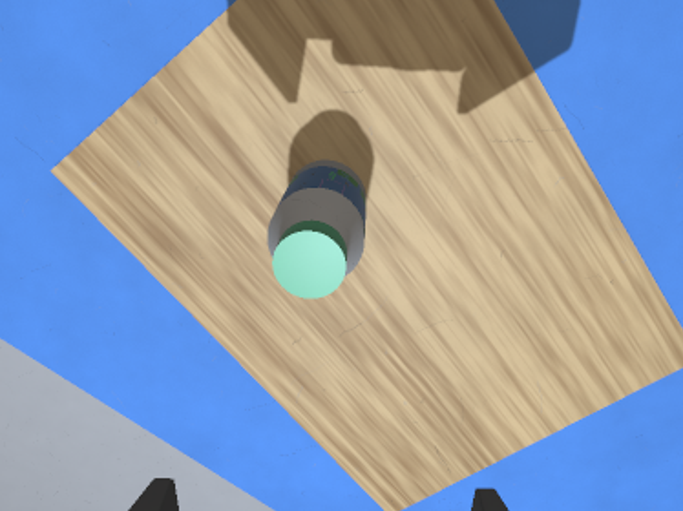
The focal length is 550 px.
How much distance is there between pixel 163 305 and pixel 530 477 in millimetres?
278

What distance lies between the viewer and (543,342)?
0.338 m

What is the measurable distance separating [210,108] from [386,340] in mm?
168

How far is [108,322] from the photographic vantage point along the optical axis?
35.1 centimetres

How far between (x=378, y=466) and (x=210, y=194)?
0.220 meters

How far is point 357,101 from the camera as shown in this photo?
0.953 ft

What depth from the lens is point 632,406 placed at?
13.96 inches

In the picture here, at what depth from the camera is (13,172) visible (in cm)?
31.7

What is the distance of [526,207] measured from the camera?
307 millimetres

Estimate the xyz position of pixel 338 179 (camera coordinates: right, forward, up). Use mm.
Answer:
(-1, 271, 36)

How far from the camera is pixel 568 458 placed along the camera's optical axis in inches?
14.72

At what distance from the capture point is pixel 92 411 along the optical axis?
3.951 ft

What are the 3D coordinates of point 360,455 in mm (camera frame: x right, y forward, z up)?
(14, 380, -140)

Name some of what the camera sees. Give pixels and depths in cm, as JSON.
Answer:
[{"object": "bottle", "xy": [318, 229], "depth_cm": 22.3}]
